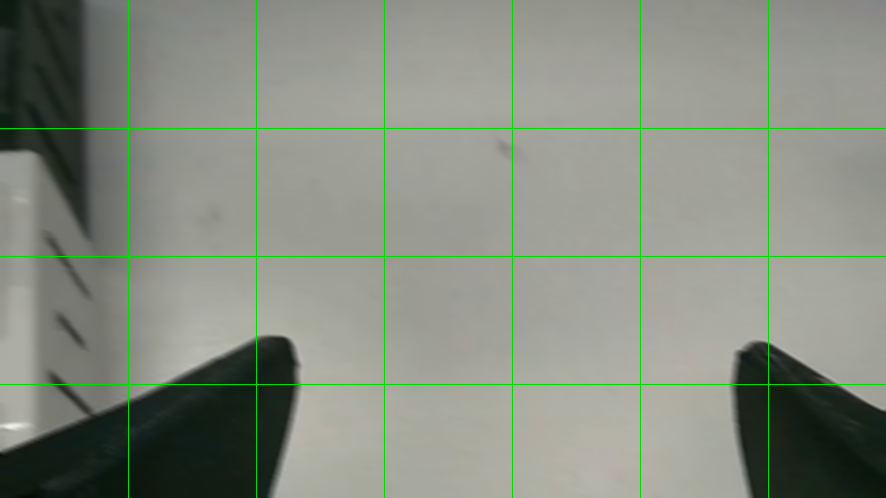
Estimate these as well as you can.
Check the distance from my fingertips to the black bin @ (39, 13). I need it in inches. 14.1 inches
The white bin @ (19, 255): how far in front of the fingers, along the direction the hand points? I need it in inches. 4.6 inches
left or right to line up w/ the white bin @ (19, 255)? Left
